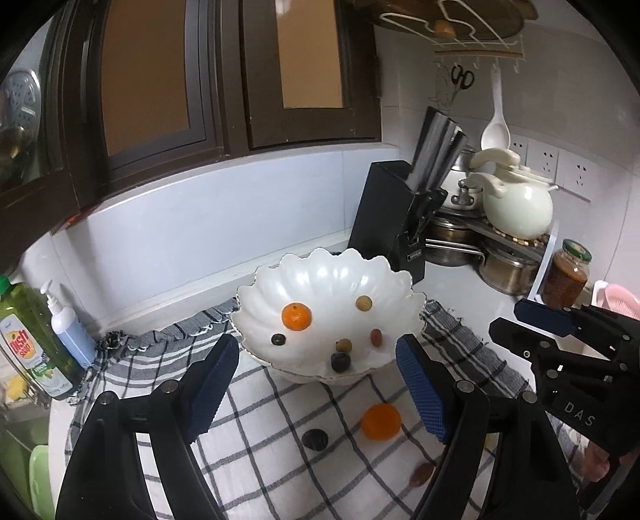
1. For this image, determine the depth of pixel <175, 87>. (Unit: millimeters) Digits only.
346
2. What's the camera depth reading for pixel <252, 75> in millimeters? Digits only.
353
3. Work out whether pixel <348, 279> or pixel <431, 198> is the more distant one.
pixel <348, 279>
